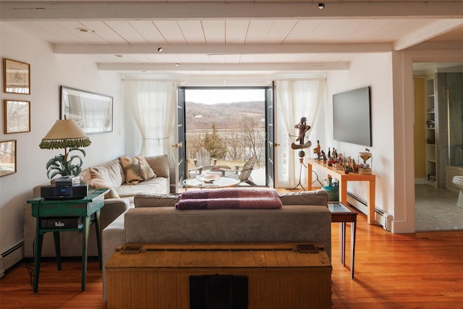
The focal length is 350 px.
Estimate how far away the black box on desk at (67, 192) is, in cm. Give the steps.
Opposite edges: (40, 193), (88, 190)
Physical span: about 40.3 cm
Span in pixels = sqrt((88 - 40)^2 + (193 - 190)^2) = 48 px
Depth = focal length * physical span / span in pixels = 350 * 40.3 / 48 = 293.9 cm
